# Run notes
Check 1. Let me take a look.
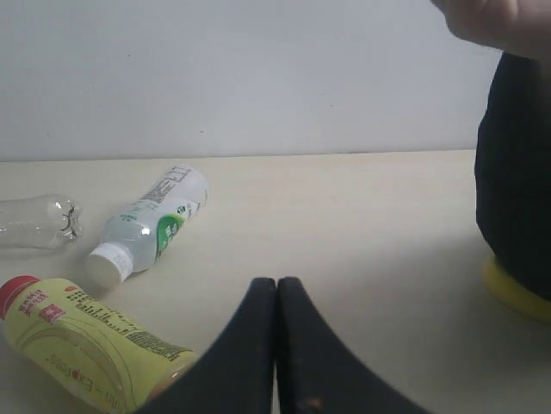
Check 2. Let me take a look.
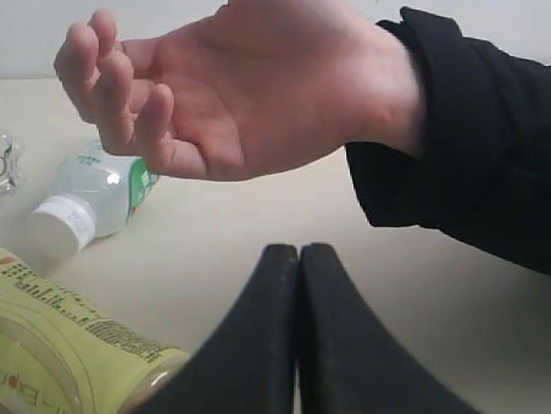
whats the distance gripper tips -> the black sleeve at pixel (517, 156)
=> 16.7 centimetres
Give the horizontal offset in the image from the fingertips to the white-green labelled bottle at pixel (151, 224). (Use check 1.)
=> left by 12.3 centimetres
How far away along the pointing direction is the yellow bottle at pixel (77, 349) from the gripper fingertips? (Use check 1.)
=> 13.6 centimetres
